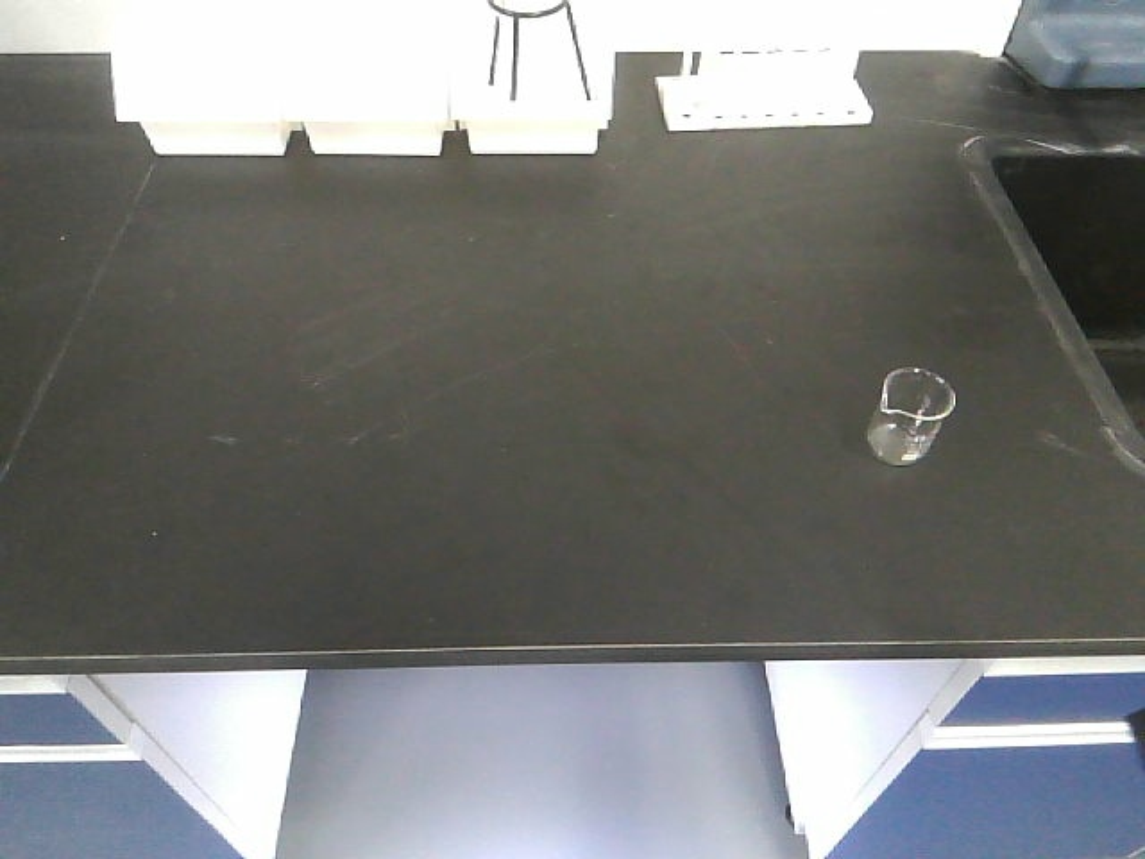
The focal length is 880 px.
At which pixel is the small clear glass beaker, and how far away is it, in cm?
(895, 441), 66.4 cm
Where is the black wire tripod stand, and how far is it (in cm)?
(514, 36), 100.4 cm
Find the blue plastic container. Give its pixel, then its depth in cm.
(1060, 43), 95.8 cm
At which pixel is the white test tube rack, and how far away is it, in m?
(736, 86), 0.939 m
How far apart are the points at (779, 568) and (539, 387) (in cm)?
23.3
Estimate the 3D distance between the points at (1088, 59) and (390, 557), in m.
0.898
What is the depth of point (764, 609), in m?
0.571
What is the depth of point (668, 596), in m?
0.579
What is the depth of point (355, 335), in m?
0.739
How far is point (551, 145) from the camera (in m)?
0.894
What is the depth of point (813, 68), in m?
0.925
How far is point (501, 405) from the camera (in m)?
0.688
